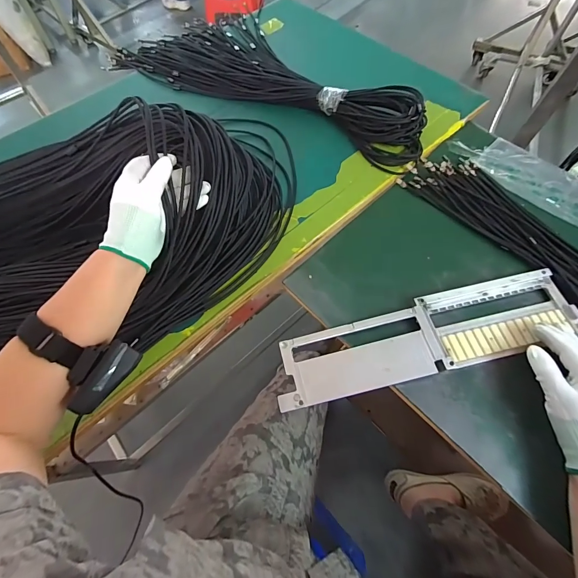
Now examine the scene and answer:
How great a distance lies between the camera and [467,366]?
0.44 m

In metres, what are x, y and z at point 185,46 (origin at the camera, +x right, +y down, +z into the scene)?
(-0.236, -0.552, 0.703)

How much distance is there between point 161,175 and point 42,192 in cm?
22.8

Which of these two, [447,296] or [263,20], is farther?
[263,20]

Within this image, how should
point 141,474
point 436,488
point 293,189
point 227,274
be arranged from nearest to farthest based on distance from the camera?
point 227,274 < point 293,189 < point 436,488 < point 141,474

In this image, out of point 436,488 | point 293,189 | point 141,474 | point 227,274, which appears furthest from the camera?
point 141,474

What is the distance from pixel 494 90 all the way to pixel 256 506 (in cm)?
215.7

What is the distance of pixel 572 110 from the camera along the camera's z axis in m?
1.73

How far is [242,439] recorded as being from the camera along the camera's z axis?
0.57 m

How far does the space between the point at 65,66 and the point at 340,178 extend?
2.54m

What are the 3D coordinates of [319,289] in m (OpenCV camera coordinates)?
(0.043, -0.002, 0.498)

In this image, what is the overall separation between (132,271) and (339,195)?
34.5 cm

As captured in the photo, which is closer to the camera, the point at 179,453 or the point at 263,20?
the point at 263,20

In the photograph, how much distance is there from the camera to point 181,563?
0.24m

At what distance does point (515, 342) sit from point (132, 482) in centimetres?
111.1

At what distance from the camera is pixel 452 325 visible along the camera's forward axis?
1.557 feet

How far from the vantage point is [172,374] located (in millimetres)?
772

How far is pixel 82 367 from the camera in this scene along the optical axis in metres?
0.31

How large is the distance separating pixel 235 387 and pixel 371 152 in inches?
35.04

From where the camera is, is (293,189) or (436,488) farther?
(436,488)

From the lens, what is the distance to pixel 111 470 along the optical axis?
1.02m

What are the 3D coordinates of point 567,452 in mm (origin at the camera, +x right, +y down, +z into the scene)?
(300, 174, 393)

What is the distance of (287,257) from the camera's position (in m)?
0.50
